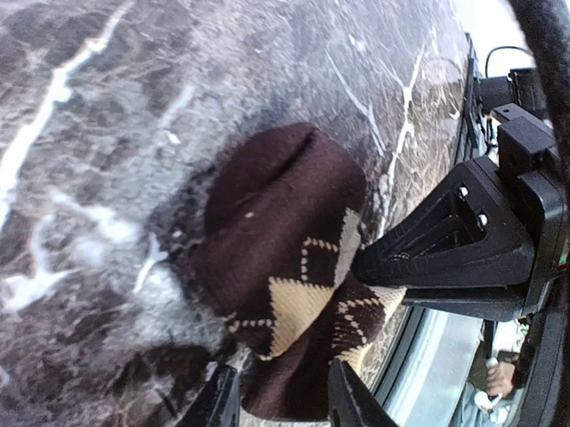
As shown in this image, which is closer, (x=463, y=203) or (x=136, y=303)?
(x=136, y=303)

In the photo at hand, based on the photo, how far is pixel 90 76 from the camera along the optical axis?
6.7cm

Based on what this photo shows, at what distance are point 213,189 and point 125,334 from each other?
53 mm

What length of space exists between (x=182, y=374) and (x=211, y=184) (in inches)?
2.54

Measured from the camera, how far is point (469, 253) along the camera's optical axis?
101 millimetres

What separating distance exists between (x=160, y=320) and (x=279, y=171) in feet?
0.20

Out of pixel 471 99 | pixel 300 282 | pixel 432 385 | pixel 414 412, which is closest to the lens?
pixel 300 282

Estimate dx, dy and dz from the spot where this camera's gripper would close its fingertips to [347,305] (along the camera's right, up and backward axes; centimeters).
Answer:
(2.6, 1.5, -2.8)

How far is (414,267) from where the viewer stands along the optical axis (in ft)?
0.38

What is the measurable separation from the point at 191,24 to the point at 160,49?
16 mm

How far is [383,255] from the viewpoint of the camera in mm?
132

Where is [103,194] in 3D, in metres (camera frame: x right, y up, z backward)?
(-0.047, 0.005, -0.073)

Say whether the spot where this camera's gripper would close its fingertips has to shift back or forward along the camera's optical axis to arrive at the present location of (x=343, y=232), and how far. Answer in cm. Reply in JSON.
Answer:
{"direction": "forward", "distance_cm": 2.6}

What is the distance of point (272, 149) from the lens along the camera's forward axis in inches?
4.07

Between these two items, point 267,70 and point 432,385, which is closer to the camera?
point 267,70

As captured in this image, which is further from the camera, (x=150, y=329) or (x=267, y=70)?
(x=267, y=70)

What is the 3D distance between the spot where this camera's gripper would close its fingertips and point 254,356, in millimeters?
24

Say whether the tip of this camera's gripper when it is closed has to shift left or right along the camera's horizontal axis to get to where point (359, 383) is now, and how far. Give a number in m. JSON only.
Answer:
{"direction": "right", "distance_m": 0.020}

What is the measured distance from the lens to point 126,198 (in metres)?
0.08

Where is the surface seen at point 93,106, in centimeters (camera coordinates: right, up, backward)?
(-5.0, 2.9, -6.9)

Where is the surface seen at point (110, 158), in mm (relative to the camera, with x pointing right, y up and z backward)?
(-45, 15, -74)

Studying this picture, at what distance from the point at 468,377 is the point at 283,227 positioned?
3.356 feet

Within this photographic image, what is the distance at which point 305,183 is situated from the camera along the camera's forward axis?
101mm

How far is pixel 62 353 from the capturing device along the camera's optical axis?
6.4 centimetres

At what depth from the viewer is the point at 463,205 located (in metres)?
0.12

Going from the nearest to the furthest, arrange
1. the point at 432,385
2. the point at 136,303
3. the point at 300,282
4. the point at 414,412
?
1. the point at 136,303
2. the point at 300,282
3. the point at 414,412
4. the point at 432,385

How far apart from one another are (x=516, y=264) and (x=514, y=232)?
1.2cm
